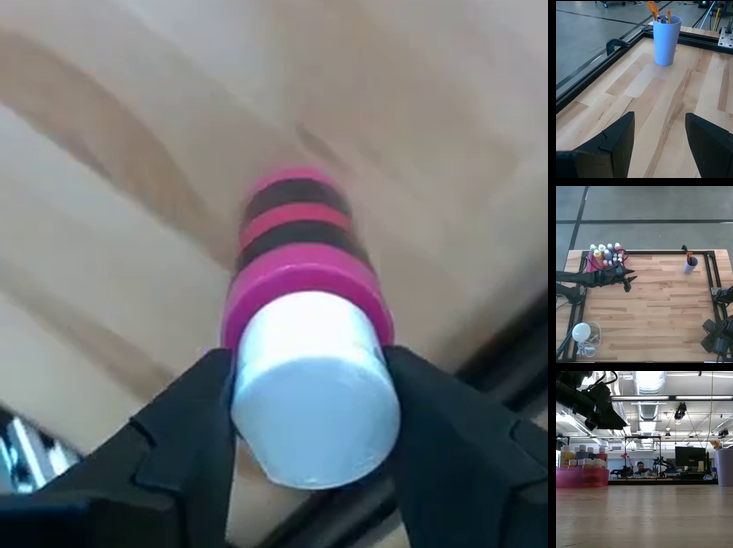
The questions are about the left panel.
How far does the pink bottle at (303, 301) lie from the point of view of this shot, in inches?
3.9
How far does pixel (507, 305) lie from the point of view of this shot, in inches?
7.5
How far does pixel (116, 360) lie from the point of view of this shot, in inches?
8.0
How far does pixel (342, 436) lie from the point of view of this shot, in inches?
3.6
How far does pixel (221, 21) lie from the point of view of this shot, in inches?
6.2
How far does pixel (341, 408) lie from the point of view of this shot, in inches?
3.5
